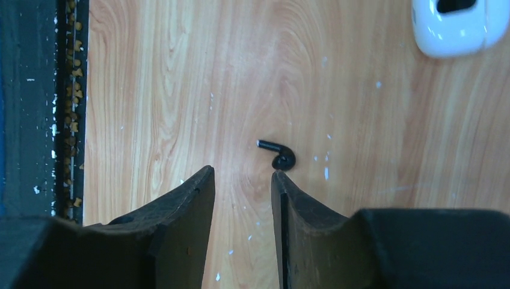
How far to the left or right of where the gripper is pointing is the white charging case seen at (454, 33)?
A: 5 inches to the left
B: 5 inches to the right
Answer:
B: 5 inches to the right
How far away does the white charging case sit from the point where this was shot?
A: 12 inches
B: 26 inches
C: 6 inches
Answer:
C: 6 inches
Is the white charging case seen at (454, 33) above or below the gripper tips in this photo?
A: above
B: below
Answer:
A: above
